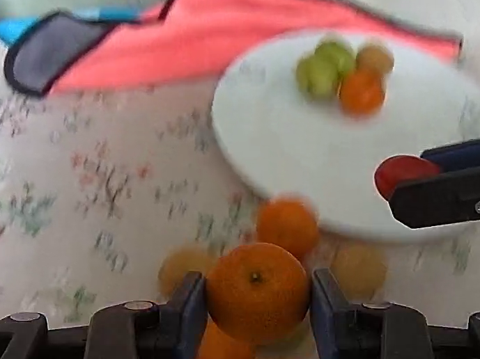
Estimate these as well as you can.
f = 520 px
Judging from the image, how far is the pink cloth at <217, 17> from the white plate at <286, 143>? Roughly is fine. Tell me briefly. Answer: roughly 12 cm
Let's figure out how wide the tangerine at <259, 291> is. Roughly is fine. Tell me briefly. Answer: Around 3 cm, I'd say.
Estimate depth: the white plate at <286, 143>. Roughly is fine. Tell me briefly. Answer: 33 cm from the camera.
